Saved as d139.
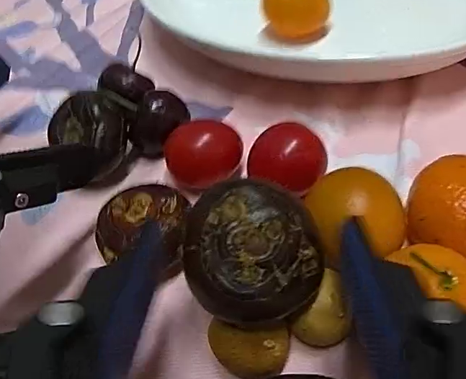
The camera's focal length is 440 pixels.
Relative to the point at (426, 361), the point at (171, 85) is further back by 16.7 cm.
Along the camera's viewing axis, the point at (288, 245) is 11.6 cm out.
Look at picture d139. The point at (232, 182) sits 12.5 cm from the camera.
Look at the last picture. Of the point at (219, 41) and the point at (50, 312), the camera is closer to the point at (50, 312).
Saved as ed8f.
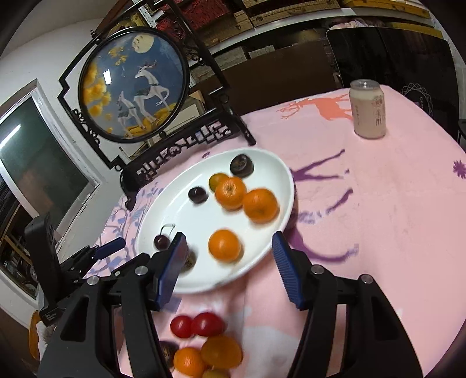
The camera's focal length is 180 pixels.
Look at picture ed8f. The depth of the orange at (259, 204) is 19.6 cm.
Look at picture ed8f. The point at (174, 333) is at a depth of 14.1 cm.
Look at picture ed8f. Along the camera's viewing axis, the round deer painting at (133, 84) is 32.5 cm out.
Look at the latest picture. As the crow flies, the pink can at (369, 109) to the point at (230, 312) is 32.7 cm.
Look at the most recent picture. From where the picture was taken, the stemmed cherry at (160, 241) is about 23.7 cm away.
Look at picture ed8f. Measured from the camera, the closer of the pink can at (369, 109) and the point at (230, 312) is the point at (230, 312).
